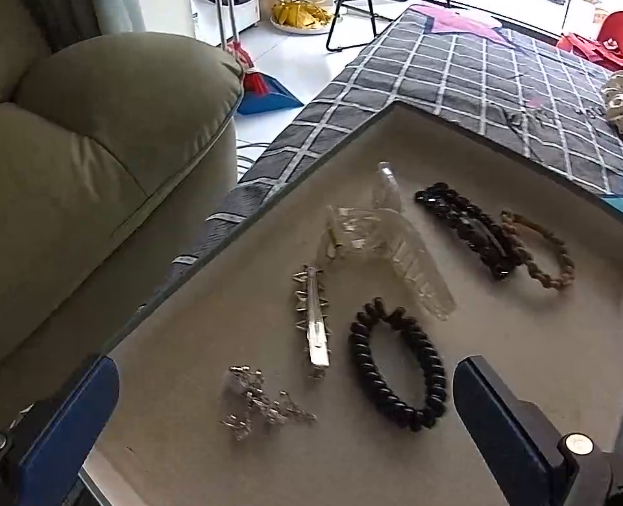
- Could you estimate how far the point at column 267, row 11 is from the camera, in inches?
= 73.4
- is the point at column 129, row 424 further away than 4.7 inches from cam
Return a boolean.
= True
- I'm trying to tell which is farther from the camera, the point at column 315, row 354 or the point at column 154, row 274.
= point at column 154, row 274
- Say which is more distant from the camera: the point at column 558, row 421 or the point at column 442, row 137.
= point at column 442, row 137
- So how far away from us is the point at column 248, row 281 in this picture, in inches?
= 8.1
